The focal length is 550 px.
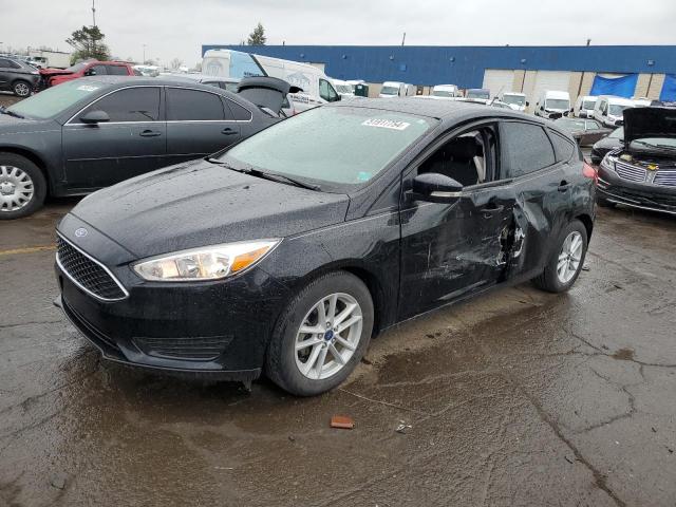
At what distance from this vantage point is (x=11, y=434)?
2543 millimetres

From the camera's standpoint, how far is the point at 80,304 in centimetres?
277

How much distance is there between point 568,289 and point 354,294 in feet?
9.77

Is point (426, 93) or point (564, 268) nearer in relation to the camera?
point (564, 268)

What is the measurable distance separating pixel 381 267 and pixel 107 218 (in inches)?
58.6

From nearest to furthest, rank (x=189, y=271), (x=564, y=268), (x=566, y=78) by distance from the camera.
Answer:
(x=189, y=271), (x=564, y=268), (x=566, y=78)

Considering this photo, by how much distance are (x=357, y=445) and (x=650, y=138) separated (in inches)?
331

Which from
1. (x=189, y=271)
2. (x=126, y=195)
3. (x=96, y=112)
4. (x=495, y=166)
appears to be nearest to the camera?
(x=189, y=271)

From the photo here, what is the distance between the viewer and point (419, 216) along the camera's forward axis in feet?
10.6

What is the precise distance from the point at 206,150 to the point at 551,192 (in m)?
4.27

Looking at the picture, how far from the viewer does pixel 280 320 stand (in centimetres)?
270

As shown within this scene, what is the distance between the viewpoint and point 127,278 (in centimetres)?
254

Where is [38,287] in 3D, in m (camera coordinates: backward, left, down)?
(-4.18, 2.27, 0.26)

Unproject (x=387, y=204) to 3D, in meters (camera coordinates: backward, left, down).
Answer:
(-3.11, -0.28, -0.28)

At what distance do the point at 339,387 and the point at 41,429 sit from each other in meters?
1.53

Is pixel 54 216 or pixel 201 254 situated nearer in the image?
pixel 201 254

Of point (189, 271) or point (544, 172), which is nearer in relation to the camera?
point (189, 271)

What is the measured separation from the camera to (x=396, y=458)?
262 cm

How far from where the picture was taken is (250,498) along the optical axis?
7.53 feet

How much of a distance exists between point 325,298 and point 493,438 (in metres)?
1.13

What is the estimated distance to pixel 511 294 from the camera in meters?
4.94

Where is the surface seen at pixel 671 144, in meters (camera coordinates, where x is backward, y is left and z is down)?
(-8.55, -5.18, -1.70)

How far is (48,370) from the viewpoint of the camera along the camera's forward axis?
309 centimetres
